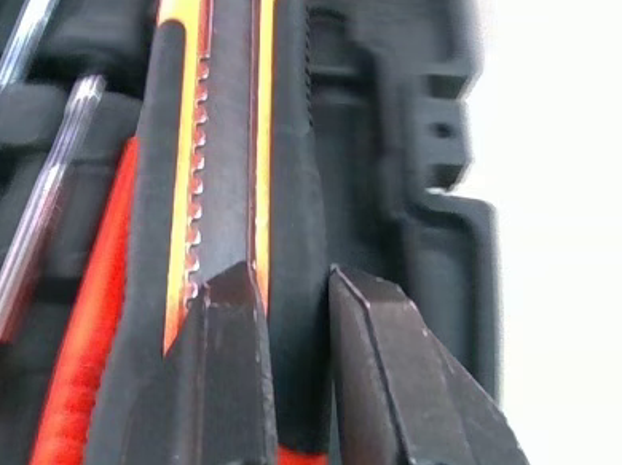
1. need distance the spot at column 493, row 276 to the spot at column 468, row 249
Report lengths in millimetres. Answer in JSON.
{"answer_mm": 8}
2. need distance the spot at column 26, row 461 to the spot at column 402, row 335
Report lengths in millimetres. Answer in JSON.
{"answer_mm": 77}
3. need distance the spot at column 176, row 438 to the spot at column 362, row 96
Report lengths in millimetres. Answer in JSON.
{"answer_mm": 132}
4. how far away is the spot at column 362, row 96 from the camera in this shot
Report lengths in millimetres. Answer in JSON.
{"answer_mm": 175}
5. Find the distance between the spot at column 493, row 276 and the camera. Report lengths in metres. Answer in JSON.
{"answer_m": 0.146}
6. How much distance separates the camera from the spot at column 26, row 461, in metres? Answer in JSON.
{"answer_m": 0.108}
